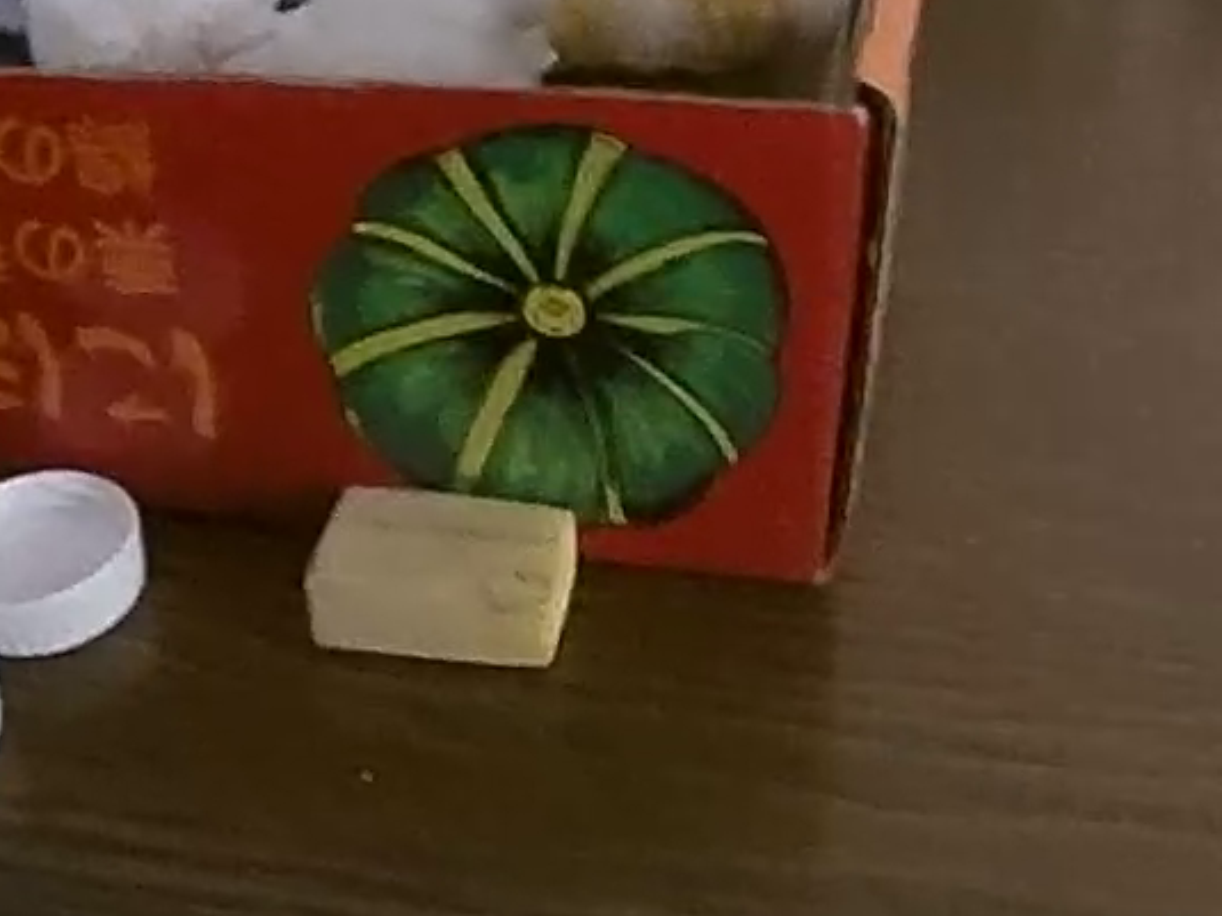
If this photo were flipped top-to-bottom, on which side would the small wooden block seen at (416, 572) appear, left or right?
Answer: left
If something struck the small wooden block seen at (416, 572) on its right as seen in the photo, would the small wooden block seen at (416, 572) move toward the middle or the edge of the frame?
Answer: the edge
